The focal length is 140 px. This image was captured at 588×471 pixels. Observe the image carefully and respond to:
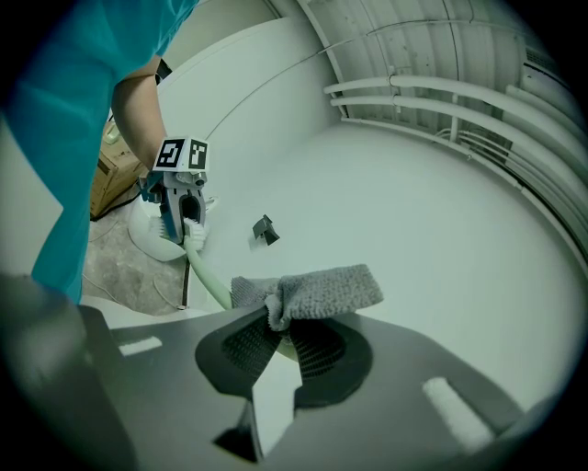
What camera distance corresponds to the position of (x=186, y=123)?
1.010 m

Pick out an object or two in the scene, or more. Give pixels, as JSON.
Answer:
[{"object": "cloth", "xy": [317, 288]}, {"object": "handle", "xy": [209, 281]}]

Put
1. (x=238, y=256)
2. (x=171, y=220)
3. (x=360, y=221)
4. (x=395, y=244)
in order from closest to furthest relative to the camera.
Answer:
(x=171, y=220) → (x=395, y=244) → (x=360, y=221) → (x=238, y=256)

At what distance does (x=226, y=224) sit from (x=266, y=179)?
0.651 m

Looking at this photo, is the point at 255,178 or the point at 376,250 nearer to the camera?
the point at 376,250

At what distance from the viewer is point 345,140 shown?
1251 mm

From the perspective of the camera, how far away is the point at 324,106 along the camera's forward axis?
4.685ft

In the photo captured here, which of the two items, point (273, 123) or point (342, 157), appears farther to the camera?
point (273, 123)

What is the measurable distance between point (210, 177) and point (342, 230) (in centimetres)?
159.0

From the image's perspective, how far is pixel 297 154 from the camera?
151.1 cm

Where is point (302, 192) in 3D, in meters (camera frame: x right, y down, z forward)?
(0.082, -0.312, 1.070)

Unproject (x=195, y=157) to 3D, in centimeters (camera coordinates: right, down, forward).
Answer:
(-16.8, -12.9, 19.4)

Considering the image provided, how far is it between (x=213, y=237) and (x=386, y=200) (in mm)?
1515

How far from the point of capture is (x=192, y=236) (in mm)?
217

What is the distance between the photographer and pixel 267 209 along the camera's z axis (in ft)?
3.773

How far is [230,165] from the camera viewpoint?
1477 millimetres

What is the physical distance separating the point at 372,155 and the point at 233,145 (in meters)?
1.442

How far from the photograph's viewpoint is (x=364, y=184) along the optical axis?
2.771 ft
